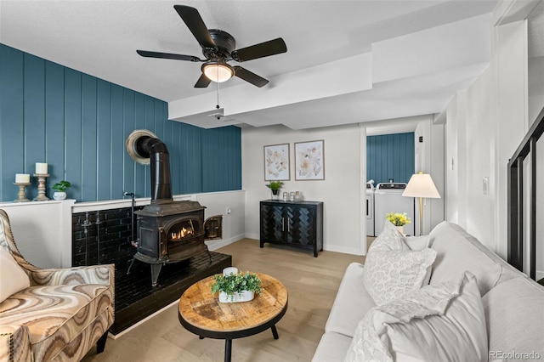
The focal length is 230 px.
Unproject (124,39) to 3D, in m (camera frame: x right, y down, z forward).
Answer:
(-1.25, -1.20, 1.98)

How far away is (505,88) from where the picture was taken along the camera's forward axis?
1.48 metres

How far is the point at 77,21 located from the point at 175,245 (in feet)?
6.91

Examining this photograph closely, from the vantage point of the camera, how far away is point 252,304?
1.50 m

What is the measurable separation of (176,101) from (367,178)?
15.0ft

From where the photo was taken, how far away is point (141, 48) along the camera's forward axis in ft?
7.02

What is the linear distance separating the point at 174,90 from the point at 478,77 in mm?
3158

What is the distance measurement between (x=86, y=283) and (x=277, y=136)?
11.8 feet

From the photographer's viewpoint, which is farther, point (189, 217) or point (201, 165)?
point (201, 165)

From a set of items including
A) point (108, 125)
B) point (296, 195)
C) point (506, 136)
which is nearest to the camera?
point (506, 136)

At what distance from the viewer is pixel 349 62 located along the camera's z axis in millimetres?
2244

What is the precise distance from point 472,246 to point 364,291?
2.27ft

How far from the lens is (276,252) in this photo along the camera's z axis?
155 inches

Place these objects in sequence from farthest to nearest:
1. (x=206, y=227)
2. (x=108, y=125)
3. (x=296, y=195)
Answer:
1. (x=296, y=195)
2. (x=206, y=227)
3. (x=108, y=125)

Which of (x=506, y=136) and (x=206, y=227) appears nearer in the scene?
(x=506, y=136)

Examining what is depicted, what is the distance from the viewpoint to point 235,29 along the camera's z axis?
184 cm

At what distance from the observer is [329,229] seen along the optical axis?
4.05m

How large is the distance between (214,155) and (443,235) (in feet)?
11.8

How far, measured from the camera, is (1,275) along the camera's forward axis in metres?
1.42

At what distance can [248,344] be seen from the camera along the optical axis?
1762 millimetres

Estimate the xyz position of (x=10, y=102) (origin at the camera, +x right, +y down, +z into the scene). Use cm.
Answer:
(-234, -70, 209)

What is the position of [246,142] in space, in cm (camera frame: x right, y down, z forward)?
(-53, -82, 495)

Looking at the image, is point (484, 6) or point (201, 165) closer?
point (484, 6)
